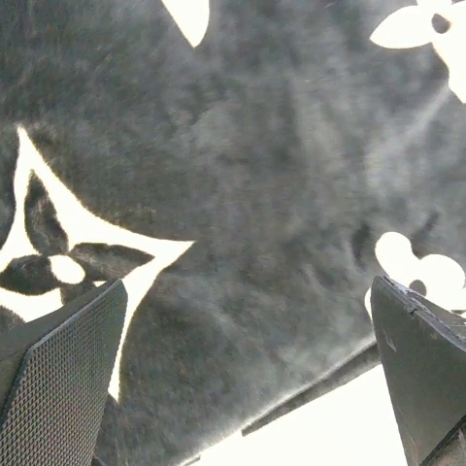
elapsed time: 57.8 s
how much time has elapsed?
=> 57.8 s
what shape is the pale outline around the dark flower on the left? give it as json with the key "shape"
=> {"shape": "pointed star with curved-in sides"}
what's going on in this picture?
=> a gripper is over a dark grey fuzzy fabric with cream flower and star-like patterns, with a bright white area at the bottom.
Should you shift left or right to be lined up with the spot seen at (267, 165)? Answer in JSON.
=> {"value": "right"}
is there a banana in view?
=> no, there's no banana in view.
